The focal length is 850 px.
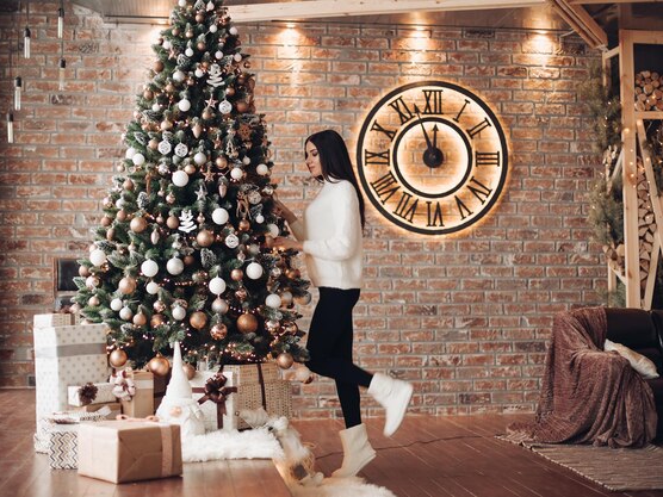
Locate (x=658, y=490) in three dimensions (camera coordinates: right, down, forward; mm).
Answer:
(1468, 1086, 3824)

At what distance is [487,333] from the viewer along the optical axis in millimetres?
6323

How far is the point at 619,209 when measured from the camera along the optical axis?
635 centimetres

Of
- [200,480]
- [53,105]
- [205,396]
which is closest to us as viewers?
[200,480]

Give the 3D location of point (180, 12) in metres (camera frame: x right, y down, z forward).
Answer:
(-0.71, -1.11, 4.01)

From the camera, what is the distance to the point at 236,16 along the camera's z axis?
18.3 feet

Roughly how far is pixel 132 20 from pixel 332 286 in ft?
10.5

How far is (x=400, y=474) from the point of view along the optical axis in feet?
13.5

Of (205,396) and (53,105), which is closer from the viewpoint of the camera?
(205,396)

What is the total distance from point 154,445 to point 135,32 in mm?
4025

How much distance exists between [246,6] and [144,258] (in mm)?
2413

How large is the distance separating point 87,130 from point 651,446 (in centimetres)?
425

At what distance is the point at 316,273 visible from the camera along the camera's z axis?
155 inches

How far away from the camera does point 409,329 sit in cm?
622

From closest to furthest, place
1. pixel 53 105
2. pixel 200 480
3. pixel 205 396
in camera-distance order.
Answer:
pixel 200 480
pixel 205 396
pixel 53 105

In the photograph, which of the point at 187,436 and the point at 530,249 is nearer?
the point at 187,436

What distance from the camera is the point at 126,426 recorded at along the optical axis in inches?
112

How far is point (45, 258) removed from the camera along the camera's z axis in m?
6.01

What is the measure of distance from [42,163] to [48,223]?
1.40 feet

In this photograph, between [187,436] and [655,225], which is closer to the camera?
[187,436]

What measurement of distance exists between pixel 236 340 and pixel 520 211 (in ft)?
10.7

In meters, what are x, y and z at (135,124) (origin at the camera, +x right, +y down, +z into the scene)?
(-0.91, -0.57, 3.95)

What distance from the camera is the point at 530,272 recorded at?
252 inches
